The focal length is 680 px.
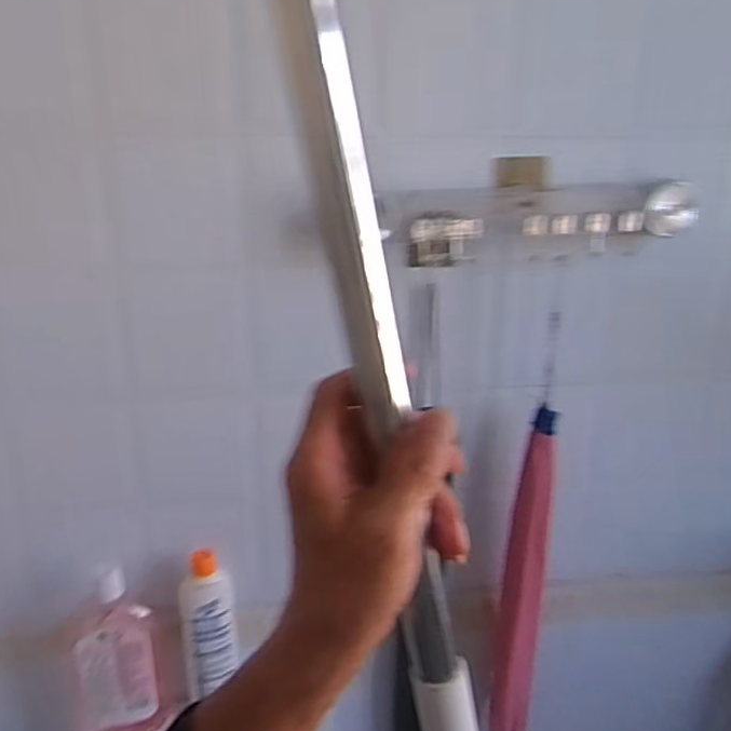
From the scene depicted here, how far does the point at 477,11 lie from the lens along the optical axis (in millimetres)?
824

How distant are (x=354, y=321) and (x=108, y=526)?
66.3 cm

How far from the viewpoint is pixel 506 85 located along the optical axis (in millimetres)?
854

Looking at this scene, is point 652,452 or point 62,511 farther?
point 652,452

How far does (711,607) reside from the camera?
3.234ft

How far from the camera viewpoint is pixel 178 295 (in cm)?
77.0

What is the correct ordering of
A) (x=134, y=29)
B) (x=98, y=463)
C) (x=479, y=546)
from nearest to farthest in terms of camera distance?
(x=134, y=29), (x=98, y=463), (x=479, y=546)

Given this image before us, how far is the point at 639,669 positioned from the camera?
3.304 feet

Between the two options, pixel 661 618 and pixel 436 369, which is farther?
pixel 661 618

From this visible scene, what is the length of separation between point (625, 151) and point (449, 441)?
65.8 cm

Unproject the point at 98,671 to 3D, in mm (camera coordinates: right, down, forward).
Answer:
(-337, 387, 837)

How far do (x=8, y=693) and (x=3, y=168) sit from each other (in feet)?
2.493

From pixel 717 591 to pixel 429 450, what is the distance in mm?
879

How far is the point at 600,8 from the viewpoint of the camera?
78.4 centimetres

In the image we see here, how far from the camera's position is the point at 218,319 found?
0.786 meters

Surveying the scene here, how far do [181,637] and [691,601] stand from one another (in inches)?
28.31

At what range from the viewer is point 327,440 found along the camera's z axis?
1.019 feet

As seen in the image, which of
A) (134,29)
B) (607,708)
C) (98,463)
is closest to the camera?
(134,29)

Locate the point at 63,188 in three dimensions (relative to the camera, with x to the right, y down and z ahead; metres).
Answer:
(-0.321, -0.187, 0.718)

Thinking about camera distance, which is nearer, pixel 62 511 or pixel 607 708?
pixel 62 511

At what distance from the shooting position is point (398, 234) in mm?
738

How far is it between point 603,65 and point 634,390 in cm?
40.4

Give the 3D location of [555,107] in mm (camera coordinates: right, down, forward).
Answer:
(232, -315, 848)
